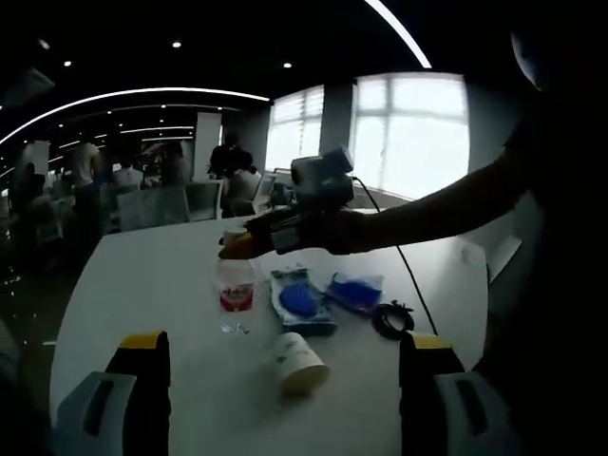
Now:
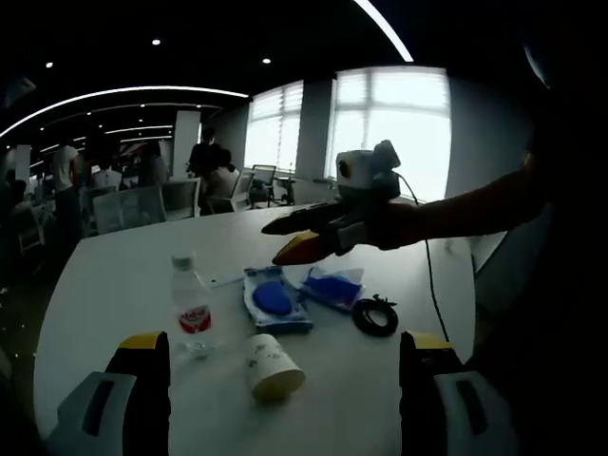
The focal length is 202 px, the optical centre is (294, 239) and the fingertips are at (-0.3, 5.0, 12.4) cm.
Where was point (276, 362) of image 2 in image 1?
[303, 358]
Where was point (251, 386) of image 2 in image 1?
[280, 379]
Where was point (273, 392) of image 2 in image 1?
[298, 386]
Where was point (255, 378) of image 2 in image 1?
[284, 372]
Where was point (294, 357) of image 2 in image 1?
[320, 354]
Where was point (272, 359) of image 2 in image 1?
[299, 355]
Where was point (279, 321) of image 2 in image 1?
[305, 321]
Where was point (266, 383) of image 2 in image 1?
[294, 376]
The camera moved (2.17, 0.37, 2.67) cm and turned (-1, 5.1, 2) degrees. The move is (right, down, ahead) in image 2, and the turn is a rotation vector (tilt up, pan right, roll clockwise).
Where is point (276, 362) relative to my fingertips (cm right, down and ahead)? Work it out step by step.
Match in image 1: (303, 358)
Lens distortion: too large to triangulate
Estimated depth ~ 21.9 cm
Right of the camera ~ -2.3 cm
Down from the camera ~ 15.5 cm
From the fingertips = (right, down, depth) - fingertips = (-2.3, 15.5, 21.9) - (-0.3, 5.0, 12.4) = (-2.0, 10.5, 9.5) cm
Would the fingertips close on that exact spot? no
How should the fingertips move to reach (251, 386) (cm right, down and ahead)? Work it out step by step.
Match in image 1: (280, 379)
Lens distortion: too large to triangulate
Estimated depth ~ 20.2 cm
Right of the camera ~ -5.5 cm
Down from the camera ~ 18.6 cm
From the fingertips = (right, down, depth) - fingertips = (-5.5, 18.6, 20.2) - (-0.3, 5.0, 12.4) = (-5.2, 13.6, 7.8) cm
Would the fingertips close on that exact spot? no
